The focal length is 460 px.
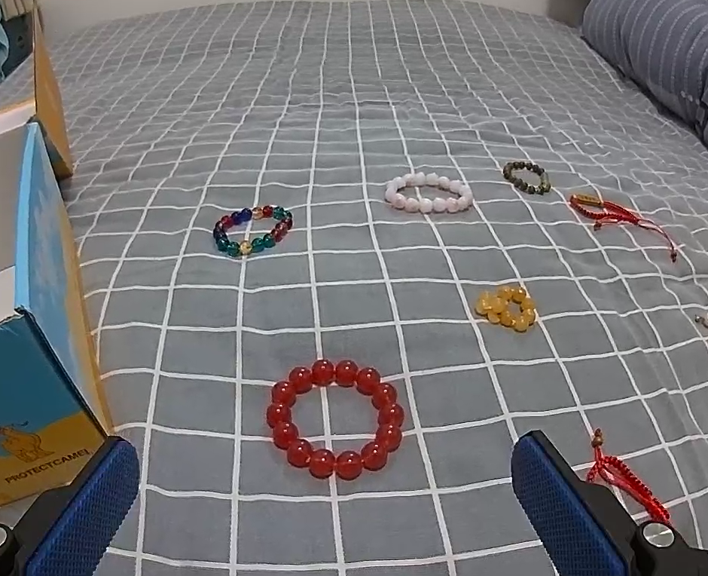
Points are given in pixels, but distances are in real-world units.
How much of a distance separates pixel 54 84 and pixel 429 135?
0.442m

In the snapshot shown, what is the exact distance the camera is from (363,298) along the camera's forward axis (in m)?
0.307

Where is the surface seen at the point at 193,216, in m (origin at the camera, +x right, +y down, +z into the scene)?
(-0.137, -0.063, 0.381)

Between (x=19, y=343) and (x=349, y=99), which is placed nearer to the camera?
(x=19, y=343)

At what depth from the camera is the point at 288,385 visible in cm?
25.6

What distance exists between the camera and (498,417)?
0.242 meters

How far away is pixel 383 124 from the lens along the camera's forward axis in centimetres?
56.2

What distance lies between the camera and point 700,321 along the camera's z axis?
1.001 ft

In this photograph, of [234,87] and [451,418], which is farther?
[234,87]

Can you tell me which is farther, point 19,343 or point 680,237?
point 680,237

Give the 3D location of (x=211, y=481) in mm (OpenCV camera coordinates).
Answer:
(-71, 97, 211)

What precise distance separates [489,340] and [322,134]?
347 millimetres

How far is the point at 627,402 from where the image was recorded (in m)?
0.248

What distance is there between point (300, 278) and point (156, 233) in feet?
0.457

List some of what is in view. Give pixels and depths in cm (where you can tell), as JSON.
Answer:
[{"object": "multicoloured bracelet", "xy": [252, 231]}, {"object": "checked bedspread", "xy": [328, 84], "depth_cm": 68.7}, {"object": "red cord bracelet", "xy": [614, 214]}, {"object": "red bead bracelet", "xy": [337, 420]}]

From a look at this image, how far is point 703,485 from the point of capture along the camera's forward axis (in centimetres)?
20.1

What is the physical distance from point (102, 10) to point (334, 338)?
128.6 centimetres

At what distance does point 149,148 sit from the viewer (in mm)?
509
